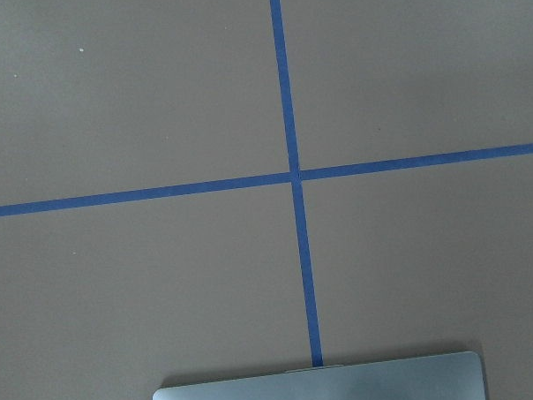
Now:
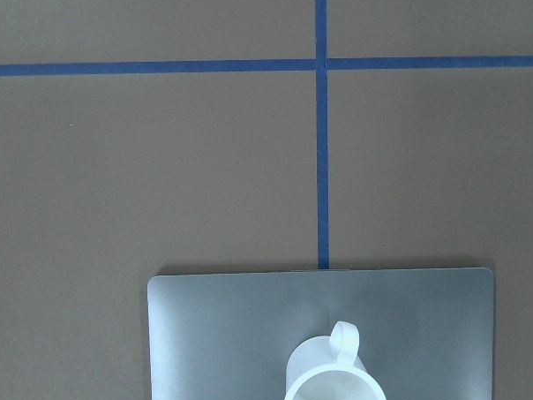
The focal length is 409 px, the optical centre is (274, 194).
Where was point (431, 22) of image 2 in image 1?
[389, 130]
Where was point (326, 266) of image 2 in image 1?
[320, 363]
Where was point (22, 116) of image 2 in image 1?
[30, 249]
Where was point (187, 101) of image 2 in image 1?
[177, 222]
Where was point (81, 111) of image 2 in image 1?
[83, 240]
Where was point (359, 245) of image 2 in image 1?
[349, 339]
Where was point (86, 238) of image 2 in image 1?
[93, 357]
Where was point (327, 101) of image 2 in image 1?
[304, 208]
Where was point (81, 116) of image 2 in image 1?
[83, 244]
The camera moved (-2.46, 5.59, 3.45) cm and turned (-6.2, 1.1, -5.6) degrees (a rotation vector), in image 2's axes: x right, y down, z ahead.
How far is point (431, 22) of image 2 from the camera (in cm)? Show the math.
Same point in image 1: (389, 130)
Lens distortion: small
With the camera's turn undone = (389, 130) rotated by (6.2, -1.1, 5.6) degrees = (391, 96)
Disparity in y = 96 − 22 = 74 px
Pixels from centre = 96 − 194 = -98 px
Depth = (focal length × move down − pixels from centre × move ahead) / disparity = (409 × 5.59 − (-98) × 3.45) / 74 = (2286.31 − (-338.1)) / 74 = 2624.41 / 74 = 35.5 cm
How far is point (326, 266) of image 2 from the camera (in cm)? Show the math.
Same point in image 1: (320, 363)
Lens distortion: small
With the camera's turn undone = (320, 363) rotated by (6.2, -1.1, 5.6) degrees = (297, 316)
Disparity in y = 316 − 266 = 50 px
Pixels from centre = 316 − 194 = 122 px
Depth = (focal length × move down − pixels from centre × move ahead) / disparity = (409 × 5.59 − 122 × 3.45) / 50 = (2286.31 − 420.9) / 50 = 1865.41 / 50 = 37.3 cm
